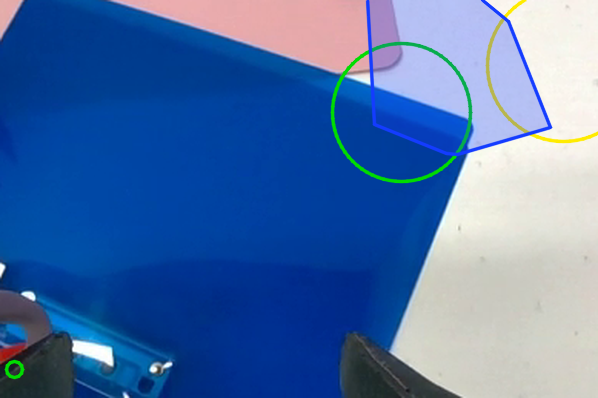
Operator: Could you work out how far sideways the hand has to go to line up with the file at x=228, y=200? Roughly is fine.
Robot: 6 millimeters to the right
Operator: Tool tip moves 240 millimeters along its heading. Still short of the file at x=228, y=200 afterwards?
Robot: no
